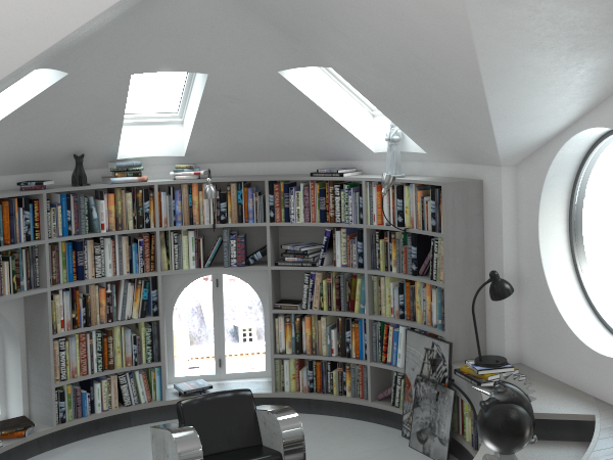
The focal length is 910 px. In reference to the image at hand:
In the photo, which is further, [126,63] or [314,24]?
[126,63]

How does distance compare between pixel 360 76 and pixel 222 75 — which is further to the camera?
pixel 222 75

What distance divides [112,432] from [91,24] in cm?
453

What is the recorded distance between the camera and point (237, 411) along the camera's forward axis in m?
6.32

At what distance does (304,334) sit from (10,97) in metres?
3.15

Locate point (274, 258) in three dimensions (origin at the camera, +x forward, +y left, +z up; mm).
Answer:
(8054, 278, -242)

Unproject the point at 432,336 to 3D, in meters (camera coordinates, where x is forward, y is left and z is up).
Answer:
(6.98, -0.97, -0.82)

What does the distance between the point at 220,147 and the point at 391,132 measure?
1.59 metres

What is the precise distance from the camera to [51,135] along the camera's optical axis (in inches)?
281

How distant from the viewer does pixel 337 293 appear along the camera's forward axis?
7797 millimetres

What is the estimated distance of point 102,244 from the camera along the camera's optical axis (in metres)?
7.74

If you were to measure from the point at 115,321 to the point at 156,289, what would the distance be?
0.42m

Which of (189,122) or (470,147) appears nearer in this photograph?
(470,147)

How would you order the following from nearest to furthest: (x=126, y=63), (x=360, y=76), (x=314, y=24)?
(x=314, y=24) → (x=360, y=76) → (x=126, y=63)

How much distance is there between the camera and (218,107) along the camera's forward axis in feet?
24.2

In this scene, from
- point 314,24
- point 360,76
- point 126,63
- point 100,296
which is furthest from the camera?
point 100,296

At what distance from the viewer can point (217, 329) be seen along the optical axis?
27.9ft

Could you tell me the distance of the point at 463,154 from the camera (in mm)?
6803

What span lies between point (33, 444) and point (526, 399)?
4.06 m

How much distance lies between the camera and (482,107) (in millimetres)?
5385

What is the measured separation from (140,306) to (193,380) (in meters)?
0.93

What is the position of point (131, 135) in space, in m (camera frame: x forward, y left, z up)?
(7.87, 1.49, 0.81)

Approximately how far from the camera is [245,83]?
704 centimetres
